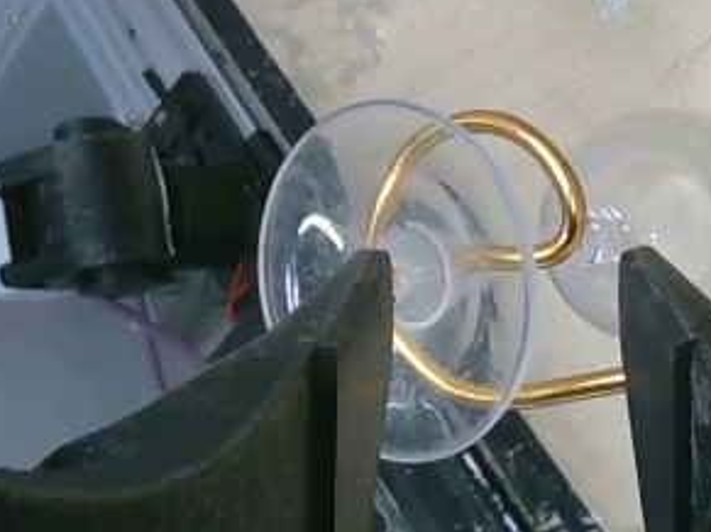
Determine whether point 616,6 or point 370,491 is closer to the camera.
=> Point 370,491.
Determine whether point 155,413 or point 35,345 is closer to the camera.
=> Point 155,413.
Determine whether point 467,30 or point 409,377 is closer to the camera.
=> Point 409,377.
